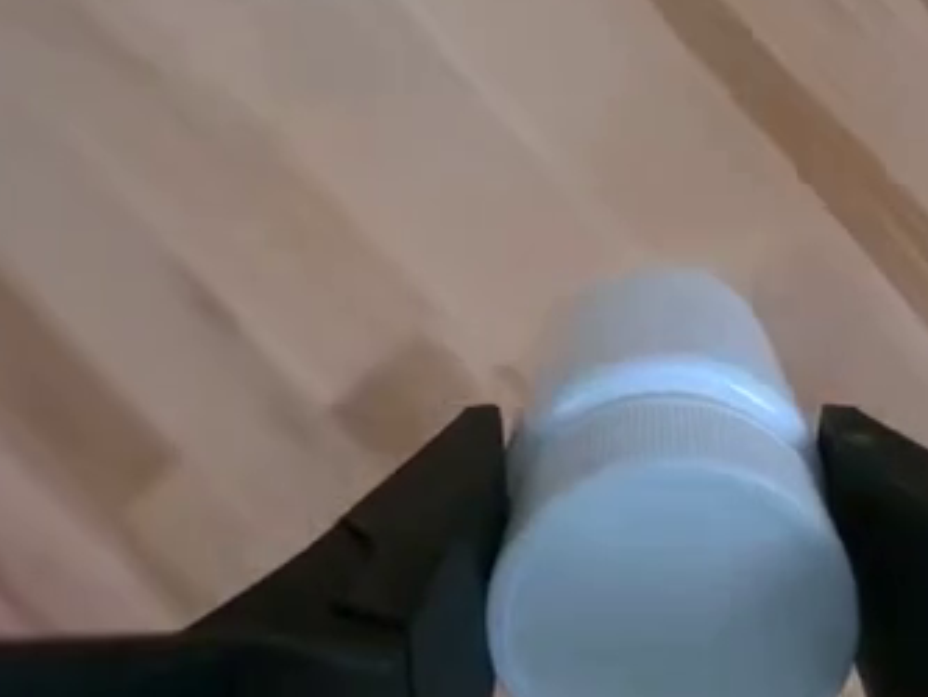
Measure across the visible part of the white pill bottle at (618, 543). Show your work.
True size ≈ 3.1 cm
Edge pixels: (494, 580), (818, 486)
Apparent size = √((818 − 494)² + (580 − 486)²) = 337 px
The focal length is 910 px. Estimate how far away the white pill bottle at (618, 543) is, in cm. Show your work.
Depth = focal length × true size ÷ apparent size = 910 × 3.1 ÷ 337 = 8.4 cm
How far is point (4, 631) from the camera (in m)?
0.281
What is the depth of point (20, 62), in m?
0.234
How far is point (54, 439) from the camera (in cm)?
26.1
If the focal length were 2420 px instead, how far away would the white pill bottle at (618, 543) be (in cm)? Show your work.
Depth = focal length × true size ÷ apparent size = 2420 × 3.1 ÷ 337 = 22.3 cm
